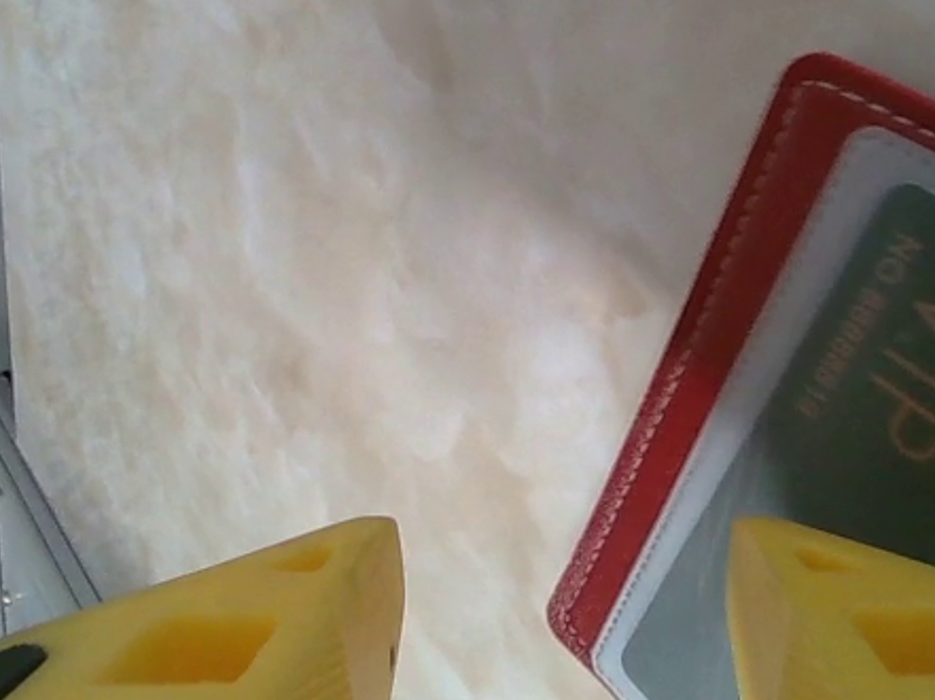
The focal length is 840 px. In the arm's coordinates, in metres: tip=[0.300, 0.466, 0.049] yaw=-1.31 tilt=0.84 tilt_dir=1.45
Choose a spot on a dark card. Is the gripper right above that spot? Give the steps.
Dark card: pixel (921, 363)
Spot straight below the gripper: (717, 476)
Gap right in the image ≈ 0.027 m
Gap up in the image ≈ 0.022 m
Image right, in the arm's axes = (cos(yaw), sin(yaw)) = (cos(-1.31), sin(-1.31)) = (0.258, -0.966)
Image up, in the arm's axes = (-sin(yaw), cos(yaw)) = (0.966, 0.258)
Move = gap right × image right + gap up × image up = 0.027 × (0.258, -0.966) + 0.022 × (0.966, 0.258) = (0.028, -0.020) m
New position = tip + move = (0.300, 0.466) + (0.028, -0.020) = (0.328, 0.446) m
Distance to move = √(0.028² + (-0.020)²) = 0.034 m
Lined up (within 0.02 m)? 0.034 ≥ 0.02, so no
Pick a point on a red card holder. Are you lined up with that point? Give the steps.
Red card holder: pixel (709, 363)
Spot straight below the gripper: (717, 476)
Gap right in the image ≈ -0.002 m
Gap up in the image ≈ 0.015 m
Image right, in the arm's axes = (cos(yaw), sin(yaw)) = (cos(-1.31), sin(-1.31)) = (0.258, -0.966)
Image up, in the arm's axes = (-sin(yaw), cos(yaw)) = (0.966, 0.258)
Move = gap right × image right + gap up × image up = -0.002 × (0.258, -0.966) + 0.015 × (0.966, 0.258) = (0.014, 0.006) m
New position = tip + move = (0.300, 0.466) + (0.014, 0.006) = (0.314, 0.472) m
Distance to move = √(0.014² + 0.006²) = 0.015 m
Lined up (within 0.02 m)? 0.015 < 0.02, so yes
